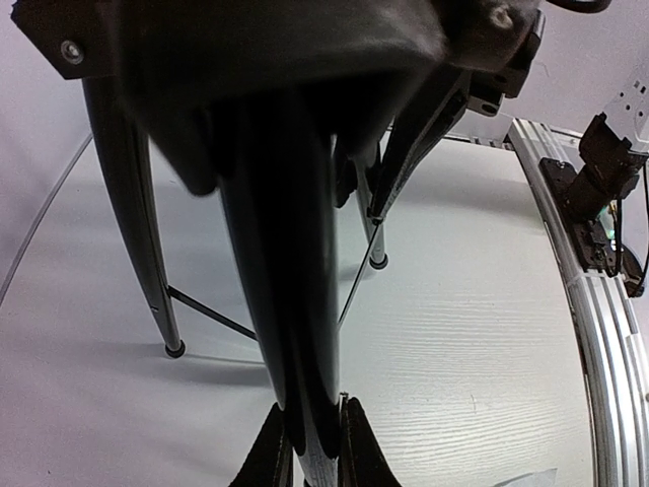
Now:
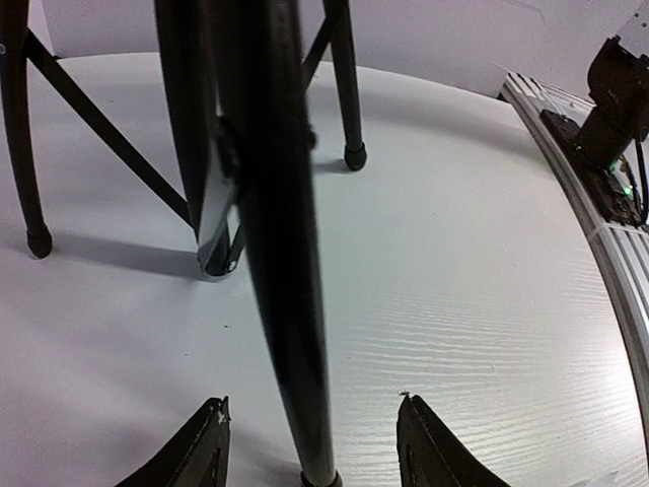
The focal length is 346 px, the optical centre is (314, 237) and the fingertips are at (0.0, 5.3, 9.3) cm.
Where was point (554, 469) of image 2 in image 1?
[512, 465]
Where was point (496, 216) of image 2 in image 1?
[488, 281]
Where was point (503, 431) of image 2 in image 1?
[477, 439]
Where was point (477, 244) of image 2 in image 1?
[470, 308]
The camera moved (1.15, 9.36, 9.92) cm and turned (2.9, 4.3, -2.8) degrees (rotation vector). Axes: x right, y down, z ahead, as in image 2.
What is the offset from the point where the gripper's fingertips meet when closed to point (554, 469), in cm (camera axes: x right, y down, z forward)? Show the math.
Match in image 1: (512, 465)
Lens distortion: significant, but it mostly cancels in the depth
With the camera's turn undone = (512, 465) rotated by (-2.9, -4.3, 2.8) degrees = (474, 490)
Disparity in x = 474 - 554 = -80 px
Pixels from centre = 474 - 314 = 160 px
Depth = (focal length · move right - pixels from centre · move ahead) / disparity = (346 · 1.15 - 160 · 9.92) / (-80) = (397.9 - 1587.2) / (-80) = -1189.3 / (-80) = 14.9 cm
Right of the camera ≈ 15.3 cm
Down from the camera ≈ 14.8 cm
Offset = (right, down, depth) - fingertips = (15.3, 14.8, 14.9) - (0.0, 5.3, 9.3) = (15.3, 9.5, 5.6) cm
Would closing now pinch that exact spot? no
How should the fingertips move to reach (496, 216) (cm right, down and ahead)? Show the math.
Match in image 1: (488, 281)
Lens distortion: too large to triangulate
Estimated depth ≈ 26.8 cm
Right of the camera ≈ 15.5 cm
Down from the camera ≈ -1.8 cm
Offset = (right, down, depth) - fingertips = (15.5, -1.8, 26.8) - (0.0, 5.3, 9.3) = (15.5, -7.1, 17.5) cm
Would closing now pinch that exact spot? no
